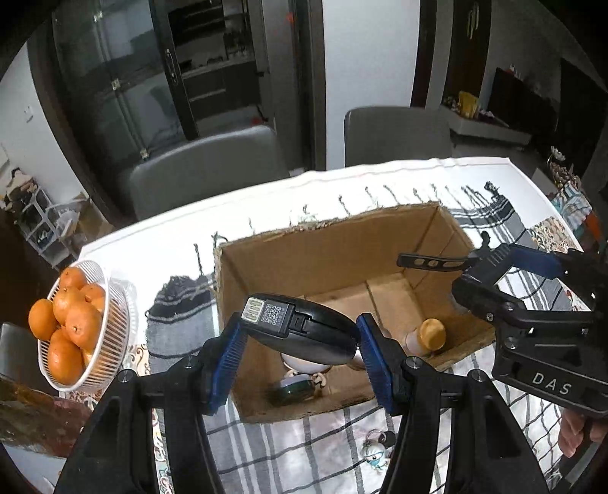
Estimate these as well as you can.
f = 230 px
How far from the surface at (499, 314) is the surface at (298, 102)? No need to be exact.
about 153 cm
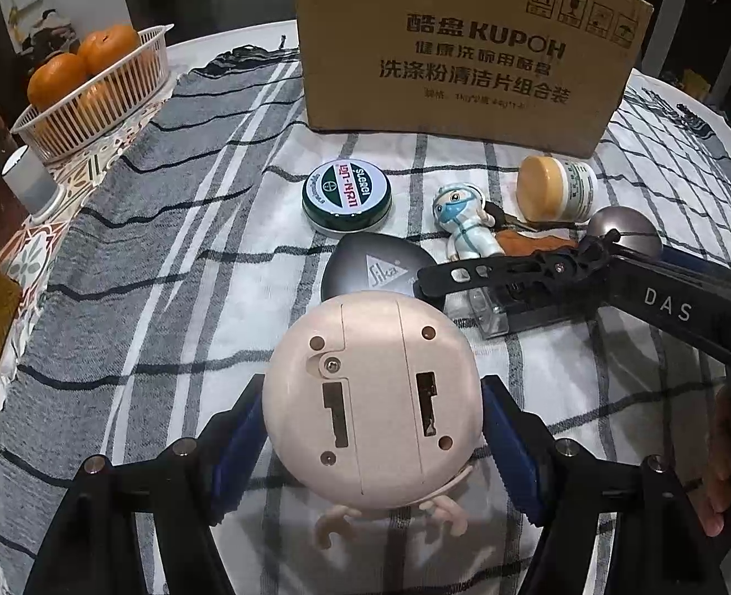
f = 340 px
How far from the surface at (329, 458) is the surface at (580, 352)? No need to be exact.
about 13 cm
